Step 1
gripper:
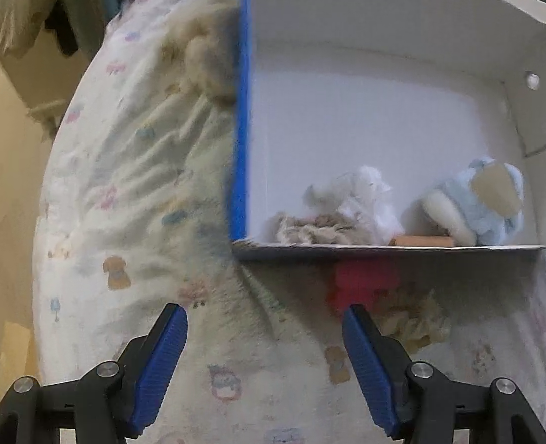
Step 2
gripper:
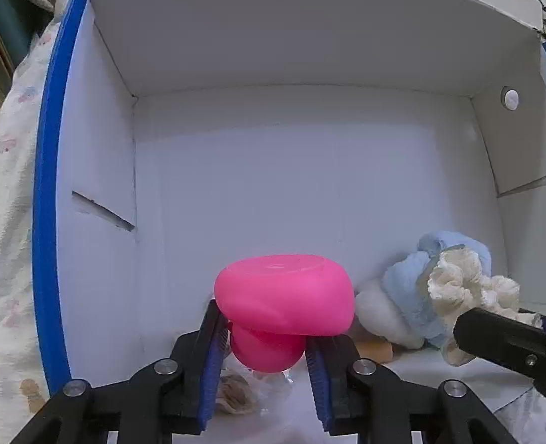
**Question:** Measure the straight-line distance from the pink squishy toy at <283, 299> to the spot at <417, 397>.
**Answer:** 48 mm

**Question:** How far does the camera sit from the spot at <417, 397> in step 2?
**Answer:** 68 mm

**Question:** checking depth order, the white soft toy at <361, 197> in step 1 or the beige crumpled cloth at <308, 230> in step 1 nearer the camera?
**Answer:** the beige crumpled cloth

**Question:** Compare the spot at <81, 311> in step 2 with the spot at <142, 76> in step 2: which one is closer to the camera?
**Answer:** the spot at <81, 311> in step 2

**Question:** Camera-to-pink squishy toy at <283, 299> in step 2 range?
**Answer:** 87 mm

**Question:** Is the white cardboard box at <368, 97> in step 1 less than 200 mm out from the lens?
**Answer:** no

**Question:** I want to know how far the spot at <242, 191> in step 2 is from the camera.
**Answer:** 214 mm

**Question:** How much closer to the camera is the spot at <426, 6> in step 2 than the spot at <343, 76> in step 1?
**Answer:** 126 mm

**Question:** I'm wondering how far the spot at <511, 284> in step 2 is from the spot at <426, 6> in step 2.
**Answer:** 174 mm

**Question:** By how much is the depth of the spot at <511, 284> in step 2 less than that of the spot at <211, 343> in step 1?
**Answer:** 78 mm

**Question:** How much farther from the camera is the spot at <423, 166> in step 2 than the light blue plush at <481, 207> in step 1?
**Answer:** 35 mm

